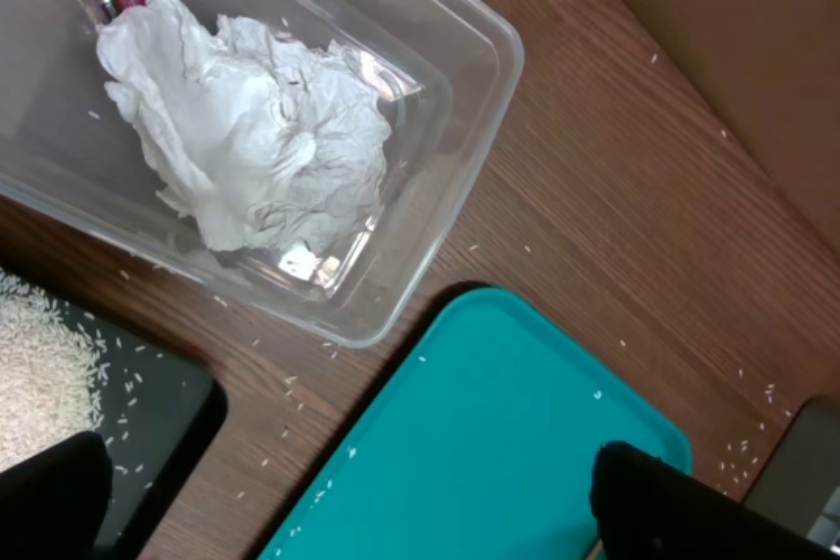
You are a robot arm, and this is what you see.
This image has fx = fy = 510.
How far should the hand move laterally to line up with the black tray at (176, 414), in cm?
12.1 centimeters to the left, more or less.
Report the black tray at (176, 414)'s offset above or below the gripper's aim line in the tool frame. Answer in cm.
Move 16.2 centimeters down.
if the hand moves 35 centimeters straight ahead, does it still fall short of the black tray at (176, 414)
No.
